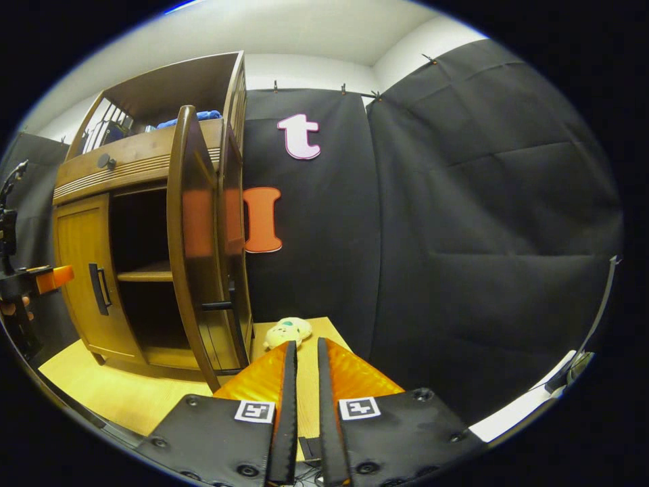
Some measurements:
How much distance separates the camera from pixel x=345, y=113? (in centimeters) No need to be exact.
Its depth is about 100 centimeters.

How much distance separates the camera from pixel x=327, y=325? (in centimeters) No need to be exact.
Its depth is about 94 centimeters.

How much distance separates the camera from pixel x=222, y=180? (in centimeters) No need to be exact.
Its depth is about 40 centimeters.

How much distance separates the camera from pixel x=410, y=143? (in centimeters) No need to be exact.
Its depth is about 86 centimeters.

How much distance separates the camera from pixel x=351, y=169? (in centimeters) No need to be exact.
Its depth is about 101 centimeters.

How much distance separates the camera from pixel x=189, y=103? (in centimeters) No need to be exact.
Its depth is about 59 centimeters.

